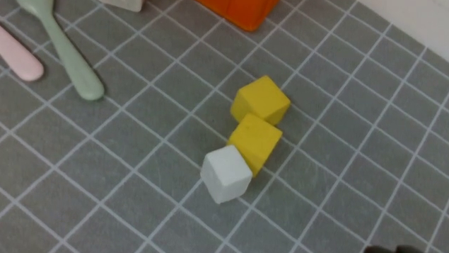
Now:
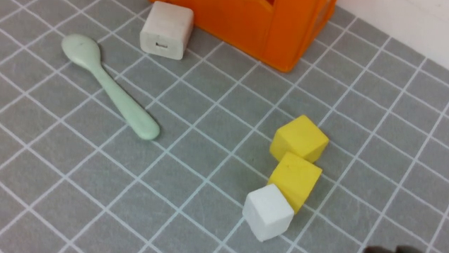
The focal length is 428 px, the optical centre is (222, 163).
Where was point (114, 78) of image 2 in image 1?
[65, 29]
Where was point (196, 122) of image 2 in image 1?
[154, 80]
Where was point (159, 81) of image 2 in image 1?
[115, 34]
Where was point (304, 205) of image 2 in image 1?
[263, 167]
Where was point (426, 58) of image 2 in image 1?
[390, 24]
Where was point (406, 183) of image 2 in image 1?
[365, 149]
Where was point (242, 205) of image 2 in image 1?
[200, 166]
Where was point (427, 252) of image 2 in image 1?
[381, 216]
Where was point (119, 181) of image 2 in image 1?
[70, 138]
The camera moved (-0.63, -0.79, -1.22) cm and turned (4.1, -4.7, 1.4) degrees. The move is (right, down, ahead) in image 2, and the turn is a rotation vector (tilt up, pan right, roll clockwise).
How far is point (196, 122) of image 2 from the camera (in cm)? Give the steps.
In image 1: (154, 80)
Lens distortion: small
With the camera's turn undone = (154, 80) rotated by (-4.1, 4.7, -1.4) degrees = (189, 113)
Shift in y = 113 − 122 = -9 px, too small to triangulate
Depth ≈ 43.9 cm
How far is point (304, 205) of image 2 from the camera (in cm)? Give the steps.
In image 1: (263, 167)
Lens distortion: small
With the camera's turn undone = (263, 167) rotated by (-4.1, 4.7, -1.4) degrees = (299, 196)
Shift in y = 196 − 205 = -9 px, too small to triangulate
Depth ≈ 40.3 cm
